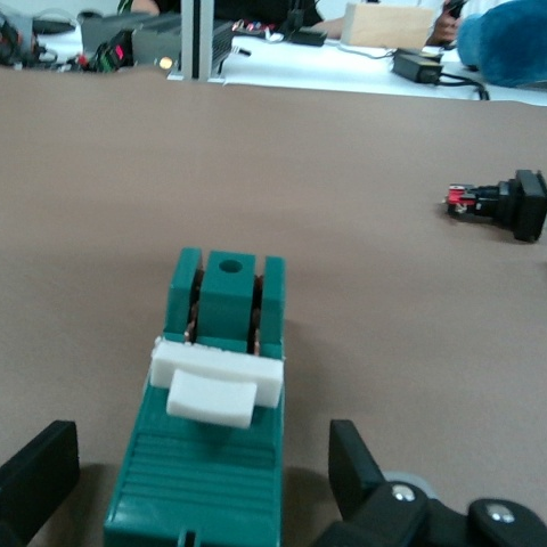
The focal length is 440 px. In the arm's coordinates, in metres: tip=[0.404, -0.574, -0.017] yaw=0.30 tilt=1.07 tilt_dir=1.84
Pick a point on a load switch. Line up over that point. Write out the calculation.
Load switch: at (207, 445)
Where the gripper would land: (201, 445)
Error right in the picture ≈ 0.003 m
Error up in the picture ≈ -0.027 m
Picture right, in the arm's axes = (cos(yaw), sin(yaw)) = (cos(0.30), sin(0.30)) = (0.955, 0.296)
Picture up, in the arm's axes = (-sin(yaw), cos(yaw)) = (-0.296, 0.955)
Move = error right × picture right + error up × picture up = 0.003 × (0.955, 0.296) + (-0.027) × (-0.296, 0.955) = (0.011, -0.025) m
Target = tip + move = (0.404, -0.574) + (0.011, -0.025) = (0.415, -0.599) m
Length of the move = √(0.011² + (-0.025)²) = 0.027 m
Already lined up (within 0.02 m)? 0.027 ≥ 0.02, so no
